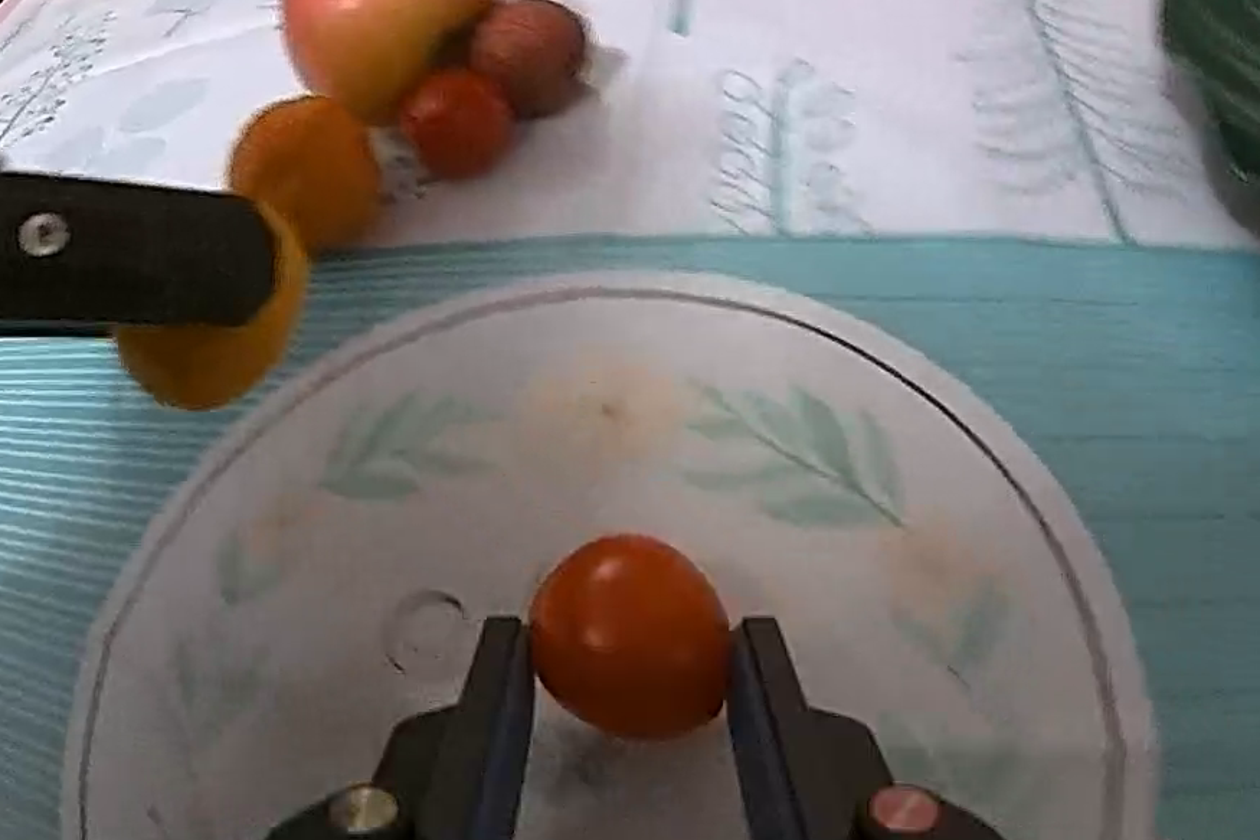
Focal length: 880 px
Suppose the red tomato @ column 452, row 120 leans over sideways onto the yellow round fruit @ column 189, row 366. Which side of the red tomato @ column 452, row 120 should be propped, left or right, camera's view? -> left
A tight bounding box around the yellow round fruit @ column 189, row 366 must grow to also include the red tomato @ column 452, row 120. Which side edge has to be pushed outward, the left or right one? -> right
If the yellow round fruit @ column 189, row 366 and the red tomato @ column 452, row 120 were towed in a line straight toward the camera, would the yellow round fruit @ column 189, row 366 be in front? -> yes
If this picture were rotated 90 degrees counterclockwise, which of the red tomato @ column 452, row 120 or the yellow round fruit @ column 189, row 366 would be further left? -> the red tomato
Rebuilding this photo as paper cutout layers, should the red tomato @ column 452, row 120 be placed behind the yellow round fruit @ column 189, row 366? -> yes
